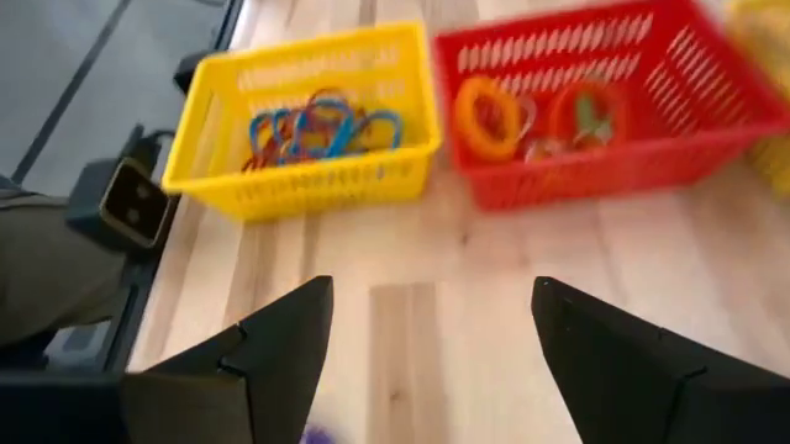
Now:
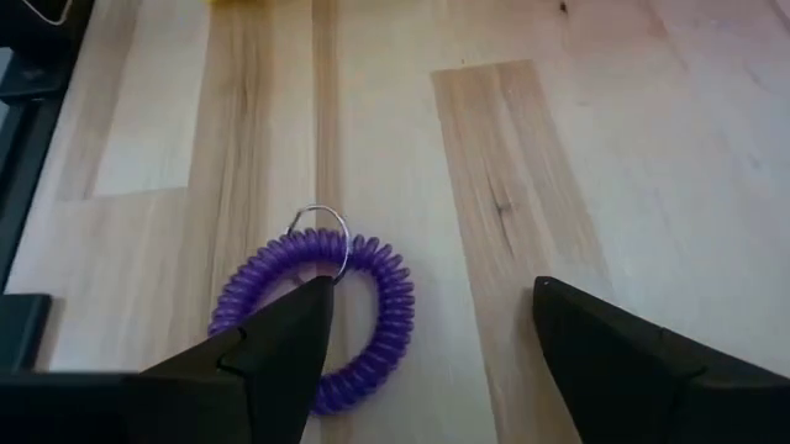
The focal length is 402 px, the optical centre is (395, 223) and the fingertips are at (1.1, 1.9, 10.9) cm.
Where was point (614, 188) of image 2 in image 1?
[466, 389]
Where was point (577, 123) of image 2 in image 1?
[454, 337]
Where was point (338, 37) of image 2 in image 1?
[319, 250]
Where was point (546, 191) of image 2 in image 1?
[423, 386]
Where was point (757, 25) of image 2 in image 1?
[590, 267]
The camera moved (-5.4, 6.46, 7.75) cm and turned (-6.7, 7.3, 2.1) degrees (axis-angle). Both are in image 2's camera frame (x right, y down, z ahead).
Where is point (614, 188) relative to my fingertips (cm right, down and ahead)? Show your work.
Same point in image 1: (466, 389)
Lens distortion: small
Corrected for the turn = (466, 389) rotated by (6.7, -7.3, -2.1) degrees = (417, 333)
Parallax in x = 417 - 614 = -197 px
Pixels from centre = 417 - 395 = 22 px
Depth = (focal length * move right - pixels from centre * move ahead) / parallax = (402 * (-5.4) - 22 * 7.75) / (-197) = (-2170.8 - 170.5) / (-197) = -2341.3 / (-197) = 11.9 cm
Right of the camera = (x - centre x) * depth / focal length = (614 - 395) * 11.9 / 402 = 6.5 cm
Down from the camera = (y - centre y) * depth / focal length = (188 - 223) * 11.9 / 402 = -1.0 cm
From the fingertips = (right, down, depth) - fingertips = (6.5, -1.0, 11.9) - (1.1, 1.9, 10.9) = (5.4, -2.9, 1.0) cm
Is that point where the fingertips would close? no
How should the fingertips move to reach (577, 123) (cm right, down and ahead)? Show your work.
Same point in image 1: (454, 337)
Lens distortion: small
Corrected for the turn = (454, 337) rotated by (6.7, -7.3, -2.1) degrees = (405, 285)
Parallax in x = 405 - 577 = -172 px
Pixels from centre = 405 - 395 = 10 px
Depth = (focal length * move right - pixels from centre * move ahead) / parallax = (402 * (-5.4) - 10 * 7.75) / (-172) = (-2170.8 - 77.5) / (-172) = -2248.3 / (-172) = 13.1 cm
Right of the camera = (x - centre x) * depth / focal length = (577 - 395) * 13.1 / 402 = 5.9 cm
Down from the camera = (y - centre y) * depth / focal length = (123 - 223) * 13.1 / 402 = -3.3 cm
From the fingertips = (right, down, depth) - fingertips = (5.9, -3.3, 13.1) - (1.1, 1.9, 10.9) = (4.8, -5.2, 2.2) cm
Is that point where the fingertips would close? no
